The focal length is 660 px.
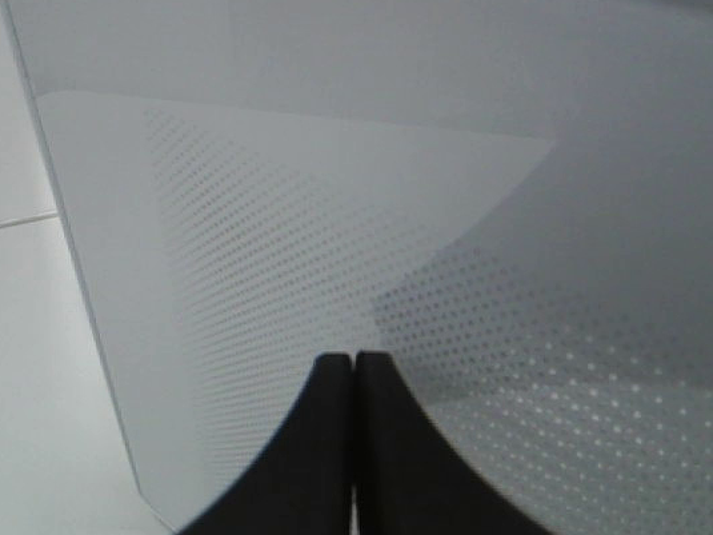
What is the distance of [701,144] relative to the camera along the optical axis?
0.075 metres

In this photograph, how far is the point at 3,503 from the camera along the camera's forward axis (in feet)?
0.954

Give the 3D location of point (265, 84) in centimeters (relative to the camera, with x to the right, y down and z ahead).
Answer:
(-1.5, -3.1, 11.1)

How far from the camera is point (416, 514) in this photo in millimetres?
72

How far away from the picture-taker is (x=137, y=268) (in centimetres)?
17.2

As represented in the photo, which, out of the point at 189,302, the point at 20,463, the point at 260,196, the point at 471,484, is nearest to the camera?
the point at 471,484

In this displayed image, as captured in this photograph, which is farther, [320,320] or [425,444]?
[320,320]

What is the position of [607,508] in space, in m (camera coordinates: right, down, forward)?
(0.041, 0.039, 0.112)

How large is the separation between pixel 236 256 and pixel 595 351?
77 millimetres

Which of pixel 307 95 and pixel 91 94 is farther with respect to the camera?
pixel 91 94

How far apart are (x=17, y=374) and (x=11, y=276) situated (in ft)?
0.259

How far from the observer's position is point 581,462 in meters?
0.110

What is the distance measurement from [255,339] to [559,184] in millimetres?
88

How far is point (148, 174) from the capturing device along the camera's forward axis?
0.479 ft

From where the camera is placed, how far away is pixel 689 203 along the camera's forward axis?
0.079 m

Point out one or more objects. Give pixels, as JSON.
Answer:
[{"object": "dotted door window", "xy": [328, 220]}]

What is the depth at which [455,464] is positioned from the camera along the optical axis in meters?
0.083

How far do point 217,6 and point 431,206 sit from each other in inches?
1.92
